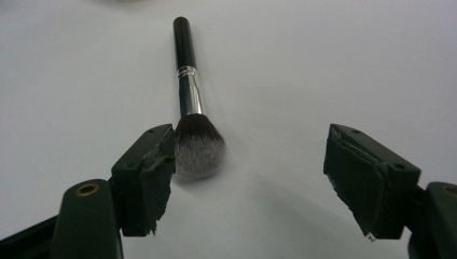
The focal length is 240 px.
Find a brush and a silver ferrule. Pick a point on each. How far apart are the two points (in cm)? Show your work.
Brush: pixel (201, 142), depth ≈ 13.9 cm
Silver ferrule: pixel (188, 75), depth ≈ 18.1 cm
Difference across the image ≈ 5.2 cm
Depth difference = 18.1 - 13.9 = 4.2 cm
Distance = √(difference across the image² + depth difference²) = √(5.2² + 4.2²) = 6.7 cm
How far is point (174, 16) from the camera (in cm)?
25.3
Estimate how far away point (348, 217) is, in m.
0.129
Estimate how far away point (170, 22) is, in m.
0.249
